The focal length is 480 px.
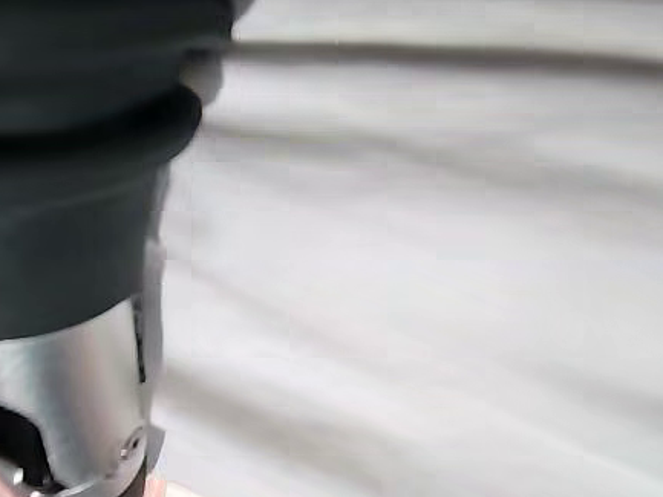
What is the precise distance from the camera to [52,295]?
0.13m

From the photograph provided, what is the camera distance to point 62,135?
106mm

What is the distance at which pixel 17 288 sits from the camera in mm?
124

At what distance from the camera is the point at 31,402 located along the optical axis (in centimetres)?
14.7

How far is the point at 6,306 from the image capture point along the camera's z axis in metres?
0.13

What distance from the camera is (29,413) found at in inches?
5.87

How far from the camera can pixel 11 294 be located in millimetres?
124

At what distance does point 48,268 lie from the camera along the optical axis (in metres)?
0.12
